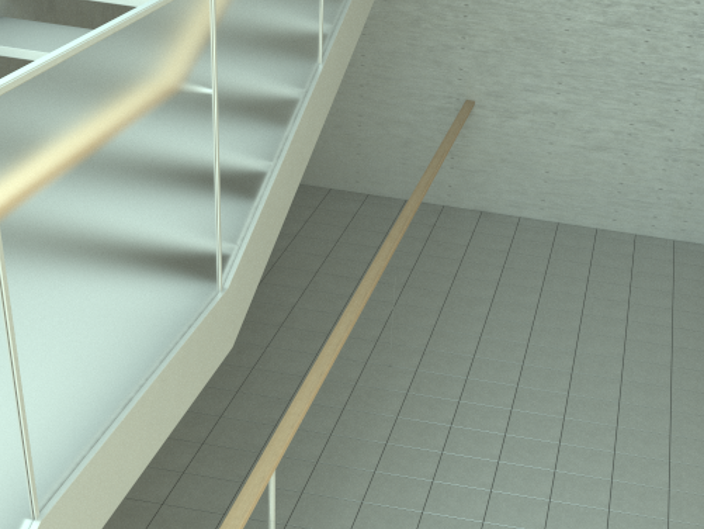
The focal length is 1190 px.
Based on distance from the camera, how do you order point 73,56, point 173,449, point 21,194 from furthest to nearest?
point 173,449 > point 73,56 > point 21,194

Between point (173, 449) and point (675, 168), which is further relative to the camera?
point (675, 168)

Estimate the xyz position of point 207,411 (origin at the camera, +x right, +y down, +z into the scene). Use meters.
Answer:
(-0.84, 0.83, 7.02)

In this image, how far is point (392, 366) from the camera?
771 cm

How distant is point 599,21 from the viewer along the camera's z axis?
980 centimetres

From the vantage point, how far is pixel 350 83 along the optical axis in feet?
34.1

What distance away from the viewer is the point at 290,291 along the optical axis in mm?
8682

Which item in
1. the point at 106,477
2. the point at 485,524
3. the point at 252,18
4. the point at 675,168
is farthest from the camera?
the point at 675,168

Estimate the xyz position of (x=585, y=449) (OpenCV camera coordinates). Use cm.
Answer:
(134, 102, 686)

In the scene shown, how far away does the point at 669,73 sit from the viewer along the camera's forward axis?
9790mm

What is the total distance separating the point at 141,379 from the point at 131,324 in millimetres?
200

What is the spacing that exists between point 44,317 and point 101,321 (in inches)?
14.2

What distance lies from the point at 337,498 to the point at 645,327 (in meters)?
3.24

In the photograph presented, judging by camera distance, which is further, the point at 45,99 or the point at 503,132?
the point at 503,132

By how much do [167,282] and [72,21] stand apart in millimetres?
3326

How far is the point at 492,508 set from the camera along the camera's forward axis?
6214mm

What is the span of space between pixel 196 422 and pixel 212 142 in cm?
299

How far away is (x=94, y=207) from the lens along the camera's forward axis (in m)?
3.30

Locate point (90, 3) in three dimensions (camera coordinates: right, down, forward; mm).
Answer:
(-1351, -1286, 7074)

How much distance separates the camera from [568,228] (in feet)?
33.7

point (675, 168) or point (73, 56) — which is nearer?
point (73, 56)

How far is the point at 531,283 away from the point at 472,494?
3060 mm

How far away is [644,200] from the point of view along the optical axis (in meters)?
10.1
